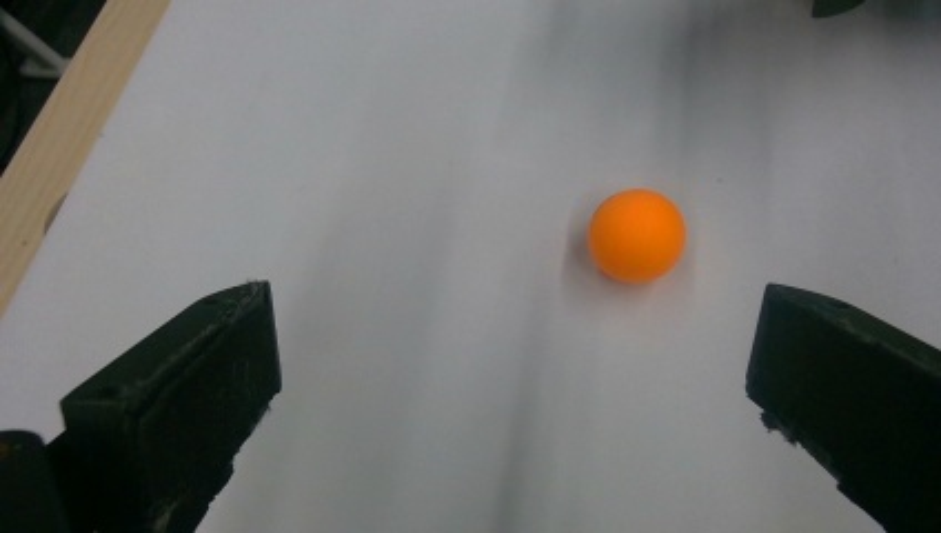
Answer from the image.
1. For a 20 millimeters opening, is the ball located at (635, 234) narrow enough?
No.
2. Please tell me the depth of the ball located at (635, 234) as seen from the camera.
From the lens, the ball located at (635, 234) is about 192 millimeters away.
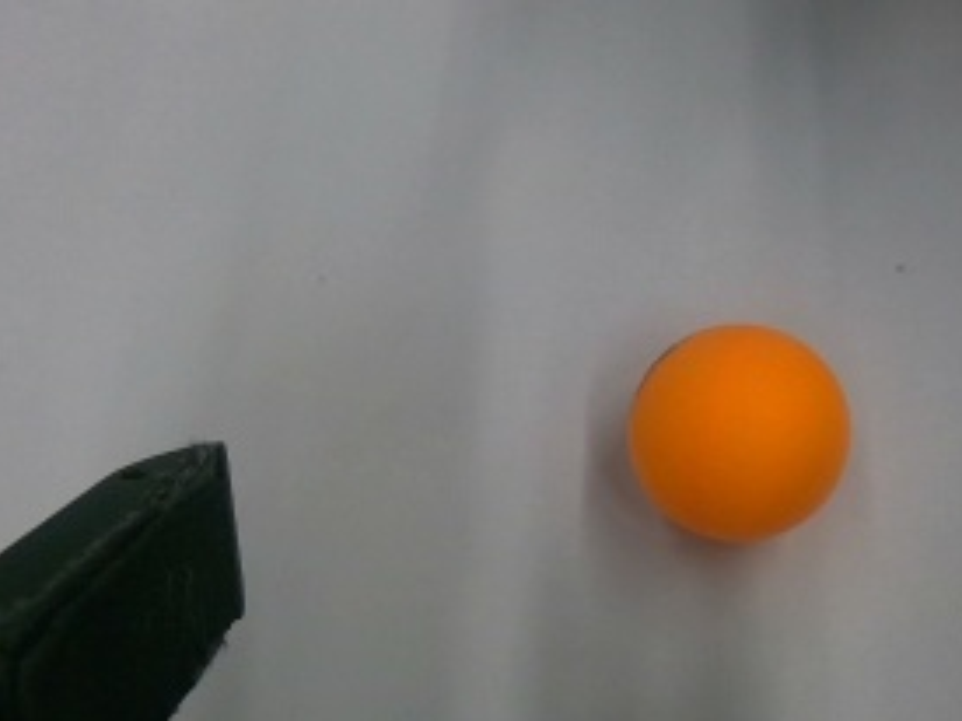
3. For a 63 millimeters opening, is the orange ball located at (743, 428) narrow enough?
Yes.
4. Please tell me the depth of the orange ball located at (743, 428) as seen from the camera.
From the lens, the orange ball located at (743, 428) is about 126 millimeters away.
